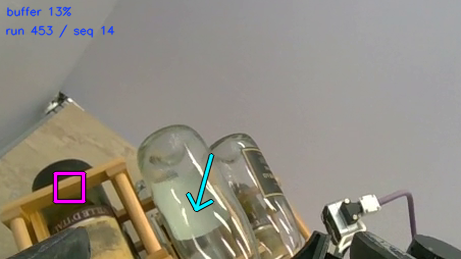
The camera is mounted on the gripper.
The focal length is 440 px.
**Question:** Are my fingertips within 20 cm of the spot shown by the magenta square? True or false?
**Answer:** False.

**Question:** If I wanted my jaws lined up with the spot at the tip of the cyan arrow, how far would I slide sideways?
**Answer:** Left 4 cm.

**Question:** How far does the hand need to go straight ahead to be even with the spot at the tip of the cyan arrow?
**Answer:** 20 cm.

